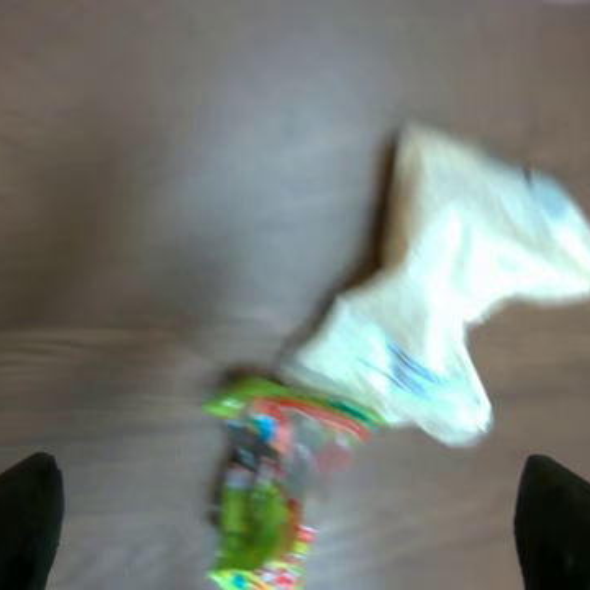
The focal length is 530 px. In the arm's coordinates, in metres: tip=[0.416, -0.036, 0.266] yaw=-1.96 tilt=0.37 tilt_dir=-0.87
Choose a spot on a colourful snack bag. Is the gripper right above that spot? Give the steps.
Colourful snack bag: at (297, 428)
Going straight down, the gripper lands at: (209, 295)
Offset right in the image ≈ 0.058 m
Offset up in the image ≈ -0.090 m
Image right, in the arm's axes = (cos(yaw), sin(yaw)) = (cos(-1.96), sin(-1.96)) = (-0.379, -0.925)
Image up, in the arm's axes = (-sin(yaw), cos(yaw)) = (0.925, -0.379)
Move = offset right * image right + offset up * image up = 0.058 * (-0.379, -0.925) + (-0.090) * (0.925, -0.379) = (-0.105, -0.020) m
Goal = tip + move = (0.416, -0.036) + (-0.105, -0.020) = (0.311, -0.056) m
Distance to move = sqrt((-0.105)^2 + (-0.020)^2) = 0.107 m
Lined up (within 0.02 m)? 0.107 >= 0.02, so no
